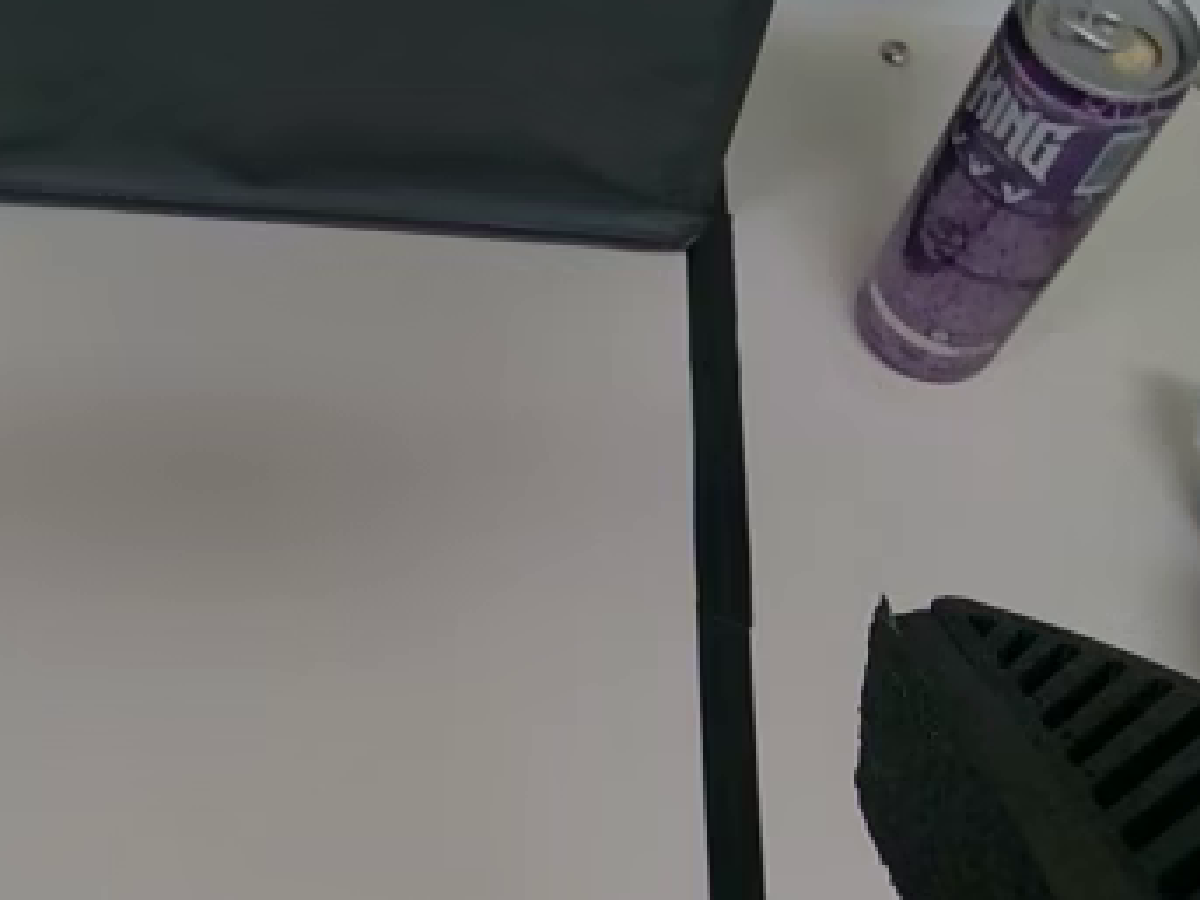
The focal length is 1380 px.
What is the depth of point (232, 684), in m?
0.454
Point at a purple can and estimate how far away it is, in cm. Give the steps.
Pixel: (1093, 57)
Edges: (950, 126), (1092, 215)
Span in the image = √((1092 − 950)² + (215 − 126)²) = 168 px
True span ≈ 5.2 cm
Depth = focal length × true span ÷ span in the image = 1380 × 5.2 ÷ 168 = 42.7 cm
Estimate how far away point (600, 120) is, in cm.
48.5
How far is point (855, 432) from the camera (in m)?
0.513
